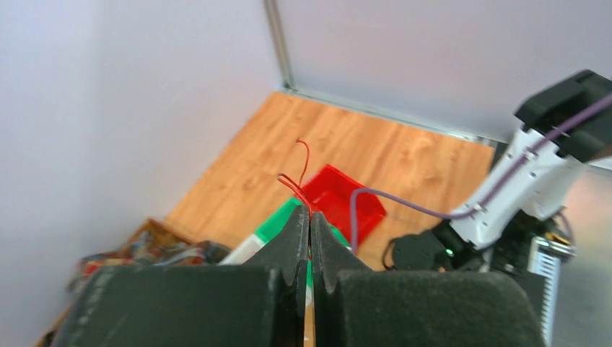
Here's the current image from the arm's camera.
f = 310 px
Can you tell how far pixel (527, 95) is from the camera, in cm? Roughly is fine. 75 centimeters.
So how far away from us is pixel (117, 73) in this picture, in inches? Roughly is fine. 24 inches.
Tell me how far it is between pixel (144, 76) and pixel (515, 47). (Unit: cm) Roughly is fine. 81 centimeters.
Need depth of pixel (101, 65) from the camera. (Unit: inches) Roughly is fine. 23 inches.
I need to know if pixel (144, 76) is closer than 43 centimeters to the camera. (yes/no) No.
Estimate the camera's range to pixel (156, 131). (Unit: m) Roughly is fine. 0.72 meters.
